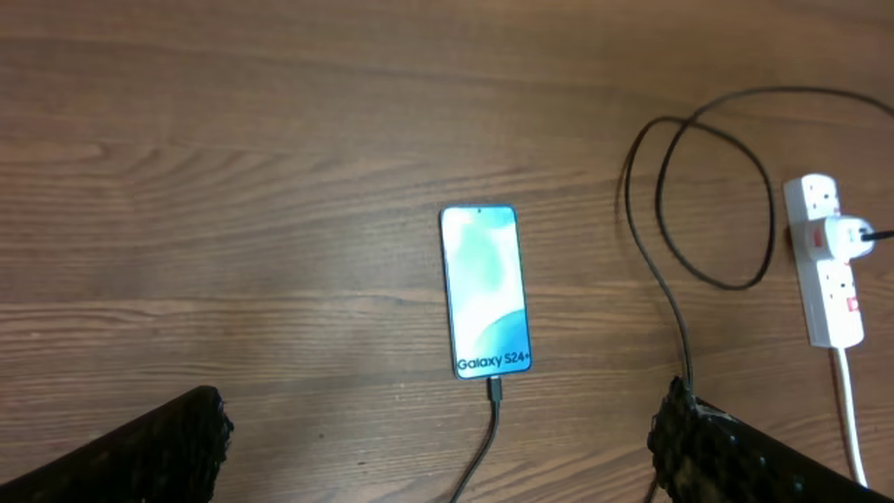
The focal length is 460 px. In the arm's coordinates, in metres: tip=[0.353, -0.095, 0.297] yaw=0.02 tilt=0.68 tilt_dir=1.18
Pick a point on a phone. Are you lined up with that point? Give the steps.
Phone: pixel (479, 229)
Going straight down, the gripper lands at: (336, 346)
Offset right in the picture ≈ 0.126 m
Offset up in the picture ≈ 0.107 m
Picture right, in the arm's axes = (cos(yaw), sin(yaw)) = (cos(0.02), sin(0.02)) = (1.000, 0.020)
Picture up, in the arm's axes = (-sin(yaw), cos(yaw)) = (-0.020, 1.000)
Move = offset right × picture right + offset up × picture up = 0.126 × (1.000, 0.020) + 0.107 × (-0.020, 1.000) = (0.124, 0.110) m
New position = tip + move = (0.353, -0.095) + (0.124, 0.110) = (0.477, 0.015) m
Length of the move = √(0.124² + 0.110²) = 0.166 m
Lined up (within 0.02 m)? 0.166 ≥ 0.02, so no
